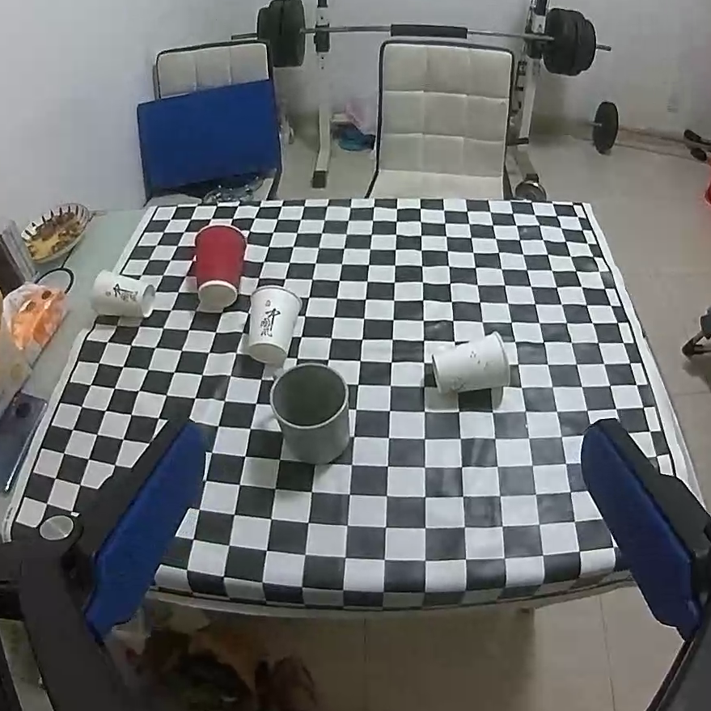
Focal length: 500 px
farther from lens, the checkered table seen at (x=395, y=529) or the printed white cup seen at (x=272, y=323) = the printed white cup
longest extent of the red cup seen at (x=220, y=266) = 5.6 inches
camera depth of the phone seen at (x=10, y=444) = 21.7 inches
the red cup seen at (x=220, y=266) or the white paper cup seen at (x=471, y=362) in front = the white paper cup
